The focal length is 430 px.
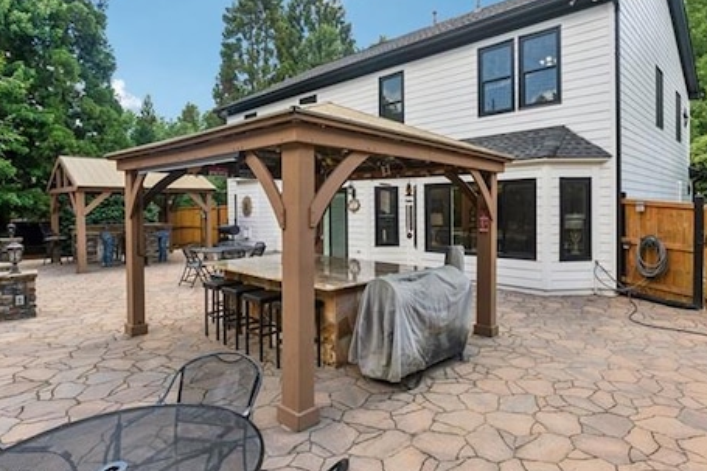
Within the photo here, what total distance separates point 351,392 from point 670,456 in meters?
2.64

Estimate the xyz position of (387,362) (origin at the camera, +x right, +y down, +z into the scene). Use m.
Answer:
(0.36, 1.23, 4.18)

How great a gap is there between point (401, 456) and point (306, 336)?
1167mm

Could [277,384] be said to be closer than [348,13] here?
Yes

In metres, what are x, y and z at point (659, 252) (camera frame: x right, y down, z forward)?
(5.36, 0.30, 6.85)

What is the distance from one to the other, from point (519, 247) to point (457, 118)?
133 inches

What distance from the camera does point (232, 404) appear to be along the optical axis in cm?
285

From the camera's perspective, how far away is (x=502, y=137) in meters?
8.71

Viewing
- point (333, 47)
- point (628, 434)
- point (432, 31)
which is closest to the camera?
point (628, 434)

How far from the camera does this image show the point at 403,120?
1072cm

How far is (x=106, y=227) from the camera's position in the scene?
1435 centimetres

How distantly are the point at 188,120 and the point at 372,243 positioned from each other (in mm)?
28381

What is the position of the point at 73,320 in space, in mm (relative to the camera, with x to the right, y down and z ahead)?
(-4324, 1318, 7425)

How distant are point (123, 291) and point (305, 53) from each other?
766 inches

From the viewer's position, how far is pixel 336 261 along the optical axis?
686 cm

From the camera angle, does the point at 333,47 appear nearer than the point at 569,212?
No

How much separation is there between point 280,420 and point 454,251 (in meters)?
2.86

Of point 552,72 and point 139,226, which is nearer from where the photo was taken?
point 139,226

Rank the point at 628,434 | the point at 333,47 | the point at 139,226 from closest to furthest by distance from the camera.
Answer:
1. the point at 628,434
2. the point at 139,226
3. the point at 333,47

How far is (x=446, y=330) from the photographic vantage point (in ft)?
15.2

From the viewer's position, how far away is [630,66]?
771 cm

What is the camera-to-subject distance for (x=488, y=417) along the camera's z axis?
3558 millimetres

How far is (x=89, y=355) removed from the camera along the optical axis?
5.69 m
